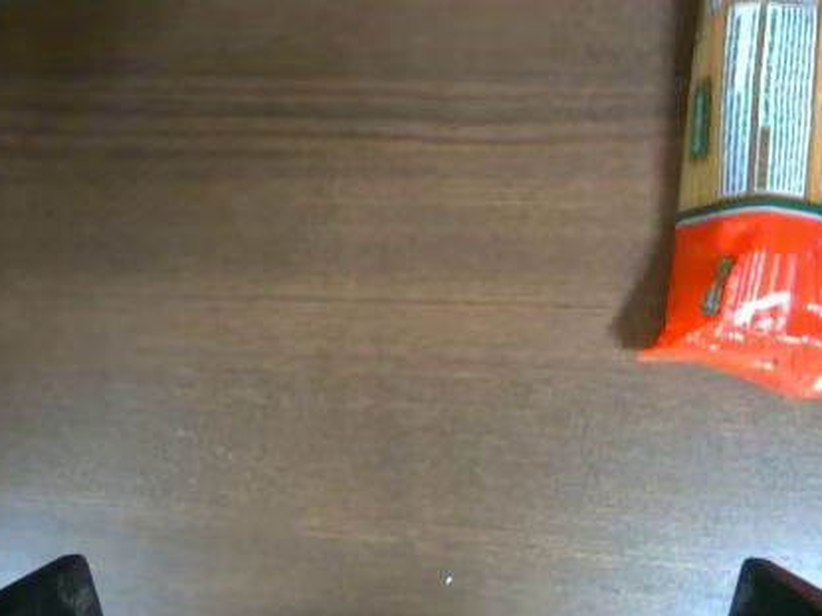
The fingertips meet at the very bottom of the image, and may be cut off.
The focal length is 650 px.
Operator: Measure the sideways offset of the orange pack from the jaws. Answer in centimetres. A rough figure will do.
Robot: right: 14 centimeters
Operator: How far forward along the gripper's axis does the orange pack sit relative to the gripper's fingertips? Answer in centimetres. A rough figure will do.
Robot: 17 centimeters
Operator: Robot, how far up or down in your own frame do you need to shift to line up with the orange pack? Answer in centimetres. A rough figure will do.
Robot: up: 4 centimeters
